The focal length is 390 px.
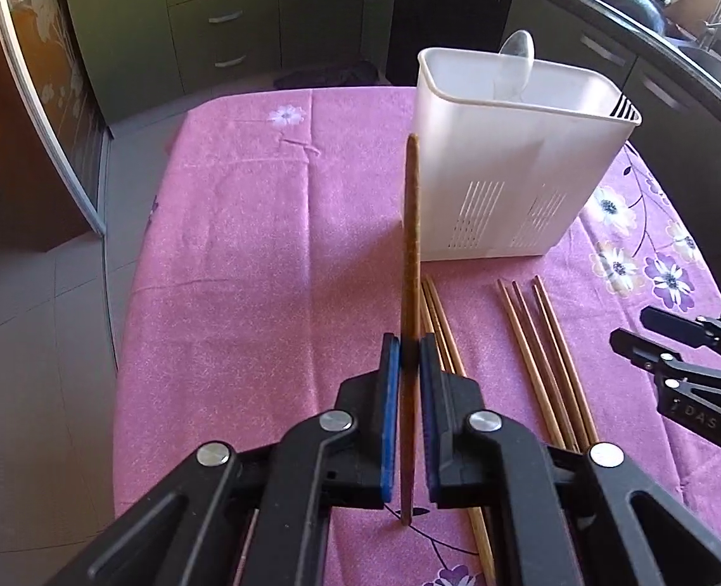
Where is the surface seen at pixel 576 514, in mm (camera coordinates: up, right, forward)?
(-48, 42, 62)

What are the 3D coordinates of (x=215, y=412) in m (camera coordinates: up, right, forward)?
(-0.084, -0.102, 0.250)

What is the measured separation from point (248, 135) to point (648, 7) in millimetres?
1035

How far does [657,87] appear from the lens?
0.529m

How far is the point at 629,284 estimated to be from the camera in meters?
0.308

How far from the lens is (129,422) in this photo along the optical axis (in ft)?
0.787

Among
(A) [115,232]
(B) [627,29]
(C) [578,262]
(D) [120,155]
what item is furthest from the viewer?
(D) [120,155]

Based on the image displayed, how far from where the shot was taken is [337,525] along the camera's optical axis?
0.217 meters

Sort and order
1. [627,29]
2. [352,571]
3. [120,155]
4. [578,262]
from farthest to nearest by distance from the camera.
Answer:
[120,155], [627,29], [578,262], [352,571]

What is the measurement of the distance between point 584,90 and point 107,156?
1817mm

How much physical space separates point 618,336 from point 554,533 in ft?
0.715

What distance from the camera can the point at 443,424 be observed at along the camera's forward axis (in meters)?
0.083

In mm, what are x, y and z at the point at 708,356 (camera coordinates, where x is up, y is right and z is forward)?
(-76, 336, 266)

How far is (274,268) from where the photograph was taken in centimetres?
30.9

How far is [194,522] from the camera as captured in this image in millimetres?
57

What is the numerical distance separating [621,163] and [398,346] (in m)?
0.463

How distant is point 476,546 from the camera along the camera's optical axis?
0.683ft

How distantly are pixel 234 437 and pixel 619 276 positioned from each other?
0.356 m

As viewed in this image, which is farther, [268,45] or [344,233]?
[268,45]

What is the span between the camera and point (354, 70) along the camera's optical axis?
1688 mm

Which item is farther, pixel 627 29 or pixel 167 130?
pixel 167 130

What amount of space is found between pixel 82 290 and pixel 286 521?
4.571 ft

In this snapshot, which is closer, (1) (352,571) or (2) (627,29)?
(1) (352,571)
